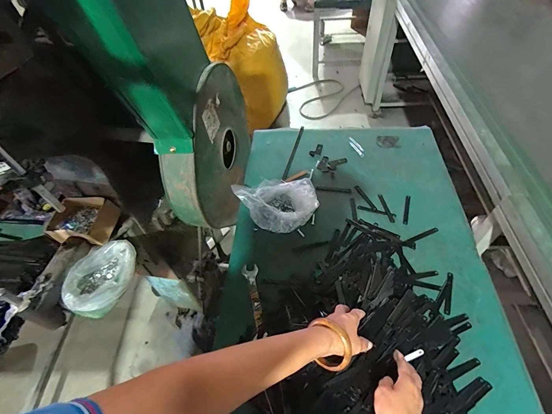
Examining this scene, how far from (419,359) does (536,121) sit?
99.0cm

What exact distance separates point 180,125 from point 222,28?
73.74 inches

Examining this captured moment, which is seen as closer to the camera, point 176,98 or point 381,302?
point 176,98

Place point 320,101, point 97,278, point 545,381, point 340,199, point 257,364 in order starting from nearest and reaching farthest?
point 257,364 < point 97,278 < point 340,199 < point 545,381 < point 320,101

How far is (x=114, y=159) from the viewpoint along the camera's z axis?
638mm

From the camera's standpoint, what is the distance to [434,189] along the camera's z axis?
2.736ft

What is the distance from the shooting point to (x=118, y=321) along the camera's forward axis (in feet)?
5.252

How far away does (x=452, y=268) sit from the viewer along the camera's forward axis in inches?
27.83

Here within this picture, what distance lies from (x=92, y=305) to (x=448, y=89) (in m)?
1.355

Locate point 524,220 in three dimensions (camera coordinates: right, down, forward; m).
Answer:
(0.629, 0.034, 0.763)

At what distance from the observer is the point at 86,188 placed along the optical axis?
0.691 m

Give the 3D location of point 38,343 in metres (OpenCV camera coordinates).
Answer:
(-1.298, 0.746, 1.649)

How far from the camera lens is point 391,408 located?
16.92 inches

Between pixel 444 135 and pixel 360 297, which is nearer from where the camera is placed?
pixel 360 297

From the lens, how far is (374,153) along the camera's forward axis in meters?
0.978

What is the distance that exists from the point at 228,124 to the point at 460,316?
699mm

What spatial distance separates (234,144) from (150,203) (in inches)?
11.42

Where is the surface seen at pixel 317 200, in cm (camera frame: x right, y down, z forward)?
(11.6, -1.7, 83.8)

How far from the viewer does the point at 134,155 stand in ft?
2.091

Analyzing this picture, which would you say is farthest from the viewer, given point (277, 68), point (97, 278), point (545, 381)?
point (277, 68)

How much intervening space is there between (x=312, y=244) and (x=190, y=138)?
0.400 meters

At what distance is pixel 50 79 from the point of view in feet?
1.413

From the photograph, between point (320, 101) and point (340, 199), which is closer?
point (340, 199)
